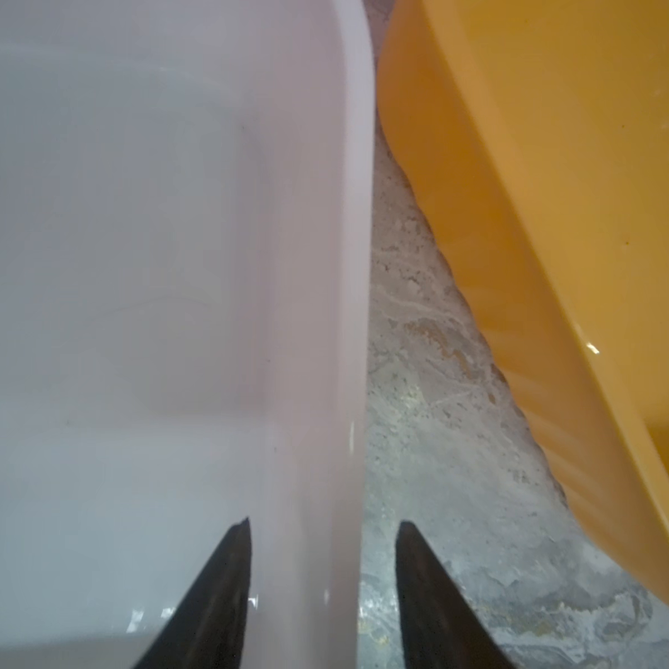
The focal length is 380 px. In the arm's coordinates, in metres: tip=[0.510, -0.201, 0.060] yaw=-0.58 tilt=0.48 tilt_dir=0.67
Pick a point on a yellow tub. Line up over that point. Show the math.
Yellow tub: at (604, 232)
Going straight down, the gripper lands at: (320, 545)
Offset right in the image ≈ 0.119 m
Offset up in the image ≈ 0.084 m
Image right, in the arm's axes = (cos(yaw), sin(yaw)) = (cos(-0.58), sin(-0.58)) = (0.836, -0.548)
Image up, in the arm's axes = (-sin(yaw), cos(yaw)) = (0.548, 0.836)
Move = offset right × image right + offset up × image up = 0.119 × (0.836, -0.548) + 0.084 × (0.548, 0.836) = (0.146, 0.005) m
New position = tip + move = (0.510, -0.201) + (0.146, 0.005) = (0.656, -0.196) m
Length of the move = √(0.146² + 0.005²) = 0.146 m
Lined up before moving (within 0.02 m)? 0.146 ≥ 0.02, so no
